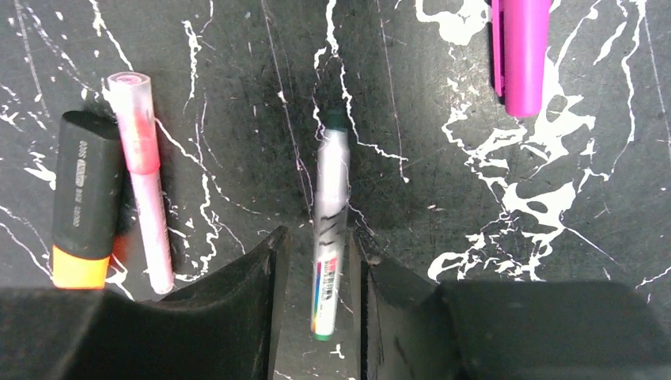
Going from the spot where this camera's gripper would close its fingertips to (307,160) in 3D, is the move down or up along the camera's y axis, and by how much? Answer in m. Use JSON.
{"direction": "up", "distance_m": 0.031}

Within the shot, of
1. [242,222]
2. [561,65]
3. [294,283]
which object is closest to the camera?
[561,65]

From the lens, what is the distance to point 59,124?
0.473 feet

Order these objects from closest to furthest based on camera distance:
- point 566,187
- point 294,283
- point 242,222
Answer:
point 566,187 → point 242,222 → point 294,283

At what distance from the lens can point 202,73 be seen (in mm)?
125

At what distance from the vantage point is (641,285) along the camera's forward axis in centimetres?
15.9

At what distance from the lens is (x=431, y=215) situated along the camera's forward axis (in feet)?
0.49

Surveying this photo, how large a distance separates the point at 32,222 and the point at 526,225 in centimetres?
24.6

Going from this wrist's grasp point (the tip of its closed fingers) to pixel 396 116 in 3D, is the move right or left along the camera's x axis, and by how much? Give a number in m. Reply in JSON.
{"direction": "right", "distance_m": 0.030}

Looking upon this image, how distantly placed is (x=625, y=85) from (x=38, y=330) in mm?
154

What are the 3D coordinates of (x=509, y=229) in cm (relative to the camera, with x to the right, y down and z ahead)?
(7.6, 1.6, 15.0)

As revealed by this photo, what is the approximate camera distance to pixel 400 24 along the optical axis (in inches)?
4.30

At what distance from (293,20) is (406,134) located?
0.06 m

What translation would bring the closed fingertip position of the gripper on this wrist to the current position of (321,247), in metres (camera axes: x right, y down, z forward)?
(0.001, 0.006, 0.003)

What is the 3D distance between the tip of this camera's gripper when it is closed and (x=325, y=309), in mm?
49

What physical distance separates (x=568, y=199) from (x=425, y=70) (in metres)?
0.08

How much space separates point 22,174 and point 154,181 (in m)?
0.07

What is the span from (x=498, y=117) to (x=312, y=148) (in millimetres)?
70

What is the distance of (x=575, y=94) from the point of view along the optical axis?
11.5 cm

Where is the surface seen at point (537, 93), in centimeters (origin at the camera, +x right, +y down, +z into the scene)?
(6.4, -3.2, 10.8)

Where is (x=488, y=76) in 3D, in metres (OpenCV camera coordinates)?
(0.051, -0.039, 0.115)

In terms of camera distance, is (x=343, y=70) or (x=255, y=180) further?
(x=255, y=180)

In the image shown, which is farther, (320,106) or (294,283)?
(294,283)

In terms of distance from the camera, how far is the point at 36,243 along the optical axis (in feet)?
0.62

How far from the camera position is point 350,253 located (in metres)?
0.15

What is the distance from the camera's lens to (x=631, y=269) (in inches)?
6.10

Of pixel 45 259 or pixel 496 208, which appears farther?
pixel 45 259
